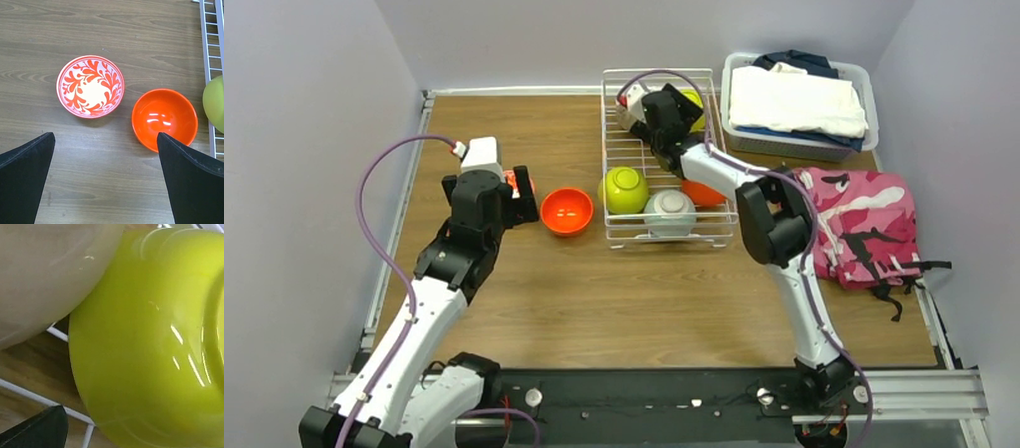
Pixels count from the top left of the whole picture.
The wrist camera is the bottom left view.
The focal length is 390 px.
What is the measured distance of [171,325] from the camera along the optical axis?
5.35 inches

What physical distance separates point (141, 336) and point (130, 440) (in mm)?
48

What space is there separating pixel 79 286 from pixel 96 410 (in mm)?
56

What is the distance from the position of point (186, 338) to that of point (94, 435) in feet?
0.336

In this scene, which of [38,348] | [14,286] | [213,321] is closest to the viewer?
[14,286]

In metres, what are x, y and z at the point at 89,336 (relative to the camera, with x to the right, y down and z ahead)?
(-0.008, 0.000, 0.152)

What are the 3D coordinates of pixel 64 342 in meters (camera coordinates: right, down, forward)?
(-0.024, 0.004, 0.210)

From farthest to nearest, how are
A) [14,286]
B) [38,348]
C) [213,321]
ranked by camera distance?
1. [38,348]
2. [213,321]
3. [14,286]

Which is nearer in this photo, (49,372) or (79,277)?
(79,277)

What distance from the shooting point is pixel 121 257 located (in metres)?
0.155

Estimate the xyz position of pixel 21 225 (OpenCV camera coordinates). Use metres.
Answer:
(-0.020, -0.025, 0.097)

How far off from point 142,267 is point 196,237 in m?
0.027

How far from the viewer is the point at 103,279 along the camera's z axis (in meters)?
0.155

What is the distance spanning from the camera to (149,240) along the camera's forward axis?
157 mm

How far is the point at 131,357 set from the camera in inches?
5.51

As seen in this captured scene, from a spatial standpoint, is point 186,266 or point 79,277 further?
point 186,266

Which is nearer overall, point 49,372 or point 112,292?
point 112,292

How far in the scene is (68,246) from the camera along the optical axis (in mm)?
106

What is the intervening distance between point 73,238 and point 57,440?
0.075 m

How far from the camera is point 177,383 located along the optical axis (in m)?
0.137

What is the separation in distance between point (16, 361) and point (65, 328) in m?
0.030

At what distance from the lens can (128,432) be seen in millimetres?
156

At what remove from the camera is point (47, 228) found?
0.100m
